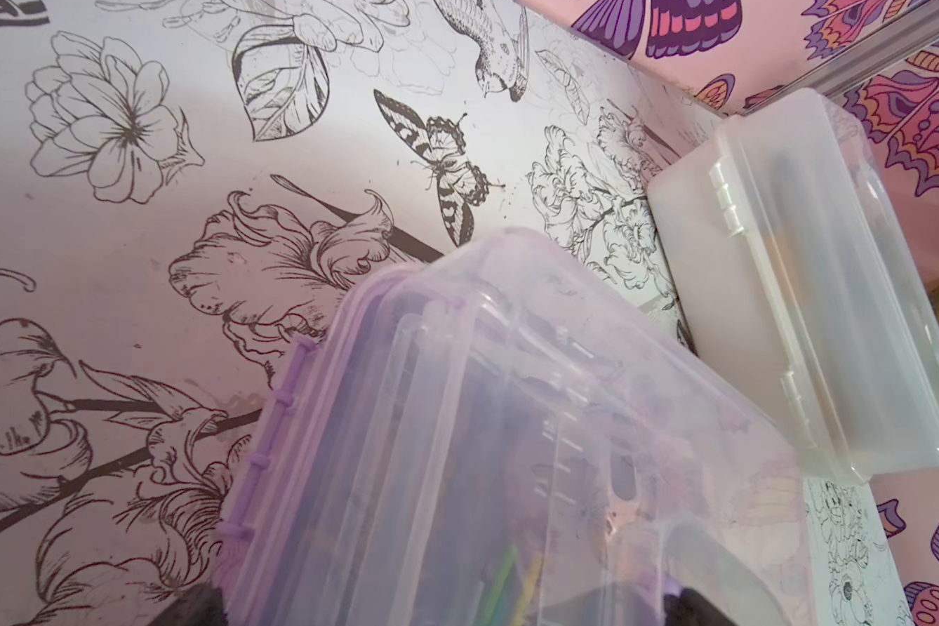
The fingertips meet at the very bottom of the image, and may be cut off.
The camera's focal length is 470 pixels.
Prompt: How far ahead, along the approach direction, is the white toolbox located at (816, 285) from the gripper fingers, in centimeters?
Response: 25.2 cm ahead.

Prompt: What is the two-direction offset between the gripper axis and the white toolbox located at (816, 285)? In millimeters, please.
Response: Move 260 mm right and 25 mm down.

